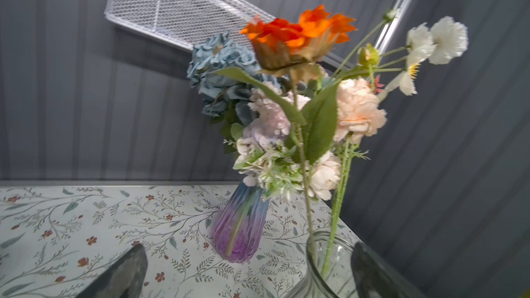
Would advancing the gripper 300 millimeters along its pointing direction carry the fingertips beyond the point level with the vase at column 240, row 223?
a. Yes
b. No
a.
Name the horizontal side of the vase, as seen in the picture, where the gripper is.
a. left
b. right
b.
